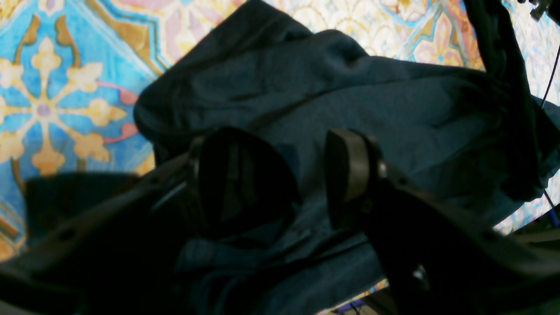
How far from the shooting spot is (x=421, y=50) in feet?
0.75

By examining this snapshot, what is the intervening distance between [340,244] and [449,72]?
200 mm

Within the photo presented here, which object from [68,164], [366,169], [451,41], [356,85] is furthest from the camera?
[451,41]

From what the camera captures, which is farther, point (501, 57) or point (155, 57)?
point (501, 57)

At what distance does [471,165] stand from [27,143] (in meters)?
0.34

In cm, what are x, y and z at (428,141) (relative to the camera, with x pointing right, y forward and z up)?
(12.0, 19.6, 1.5)

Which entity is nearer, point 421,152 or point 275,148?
point 275,148

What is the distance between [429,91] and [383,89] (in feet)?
0.19

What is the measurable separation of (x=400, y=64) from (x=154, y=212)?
0.21 meters

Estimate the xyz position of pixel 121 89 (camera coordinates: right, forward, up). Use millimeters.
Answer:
(-82, 118, 35)

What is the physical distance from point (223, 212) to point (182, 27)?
10.4 cm

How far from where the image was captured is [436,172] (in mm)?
209

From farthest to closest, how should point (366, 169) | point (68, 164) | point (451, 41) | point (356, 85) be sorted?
point (451, 41), point (356, 85), point (68, 164), point (366, 169)

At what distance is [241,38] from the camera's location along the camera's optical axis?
13.9 centimetres

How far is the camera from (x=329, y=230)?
0.561 ft

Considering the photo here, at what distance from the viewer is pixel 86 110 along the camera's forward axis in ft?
0.37

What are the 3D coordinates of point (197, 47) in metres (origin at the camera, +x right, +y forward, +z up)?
(-0.049, 0.133, 0.063)

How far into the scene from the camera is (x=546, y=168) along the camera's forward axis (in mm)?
291

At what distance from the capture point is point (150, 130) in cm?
11.5

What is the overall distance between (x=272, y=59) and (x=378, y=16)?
4.84 inches

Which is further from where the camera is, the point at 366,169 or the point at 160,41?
the point at 160,41

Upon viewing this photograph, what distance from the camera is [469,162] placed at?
248mm

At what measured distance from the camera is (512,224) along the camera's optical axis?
0.960 feet
